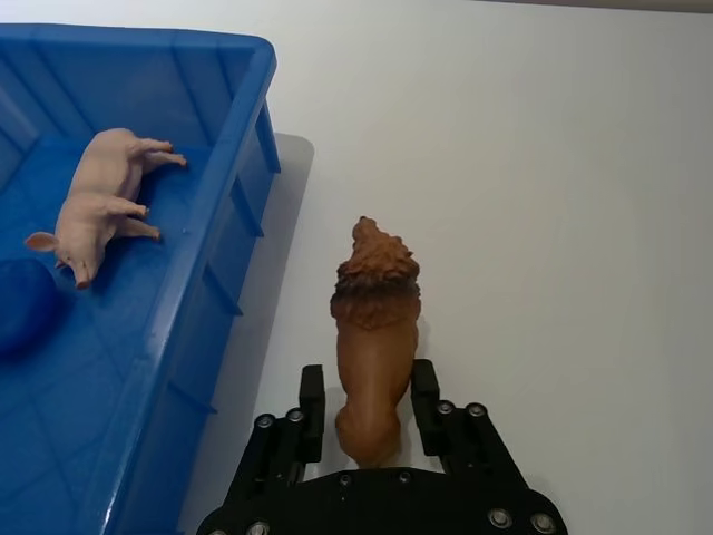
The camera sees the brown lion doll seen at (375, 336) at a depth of 15.5 centimetres.
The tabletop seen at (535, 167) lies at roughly 26.2 centimetres from the camera.
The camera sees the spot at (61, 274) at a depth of 22.3 centimetres.
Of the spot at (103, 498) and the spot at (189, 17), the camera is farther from the spot at (189, 17).
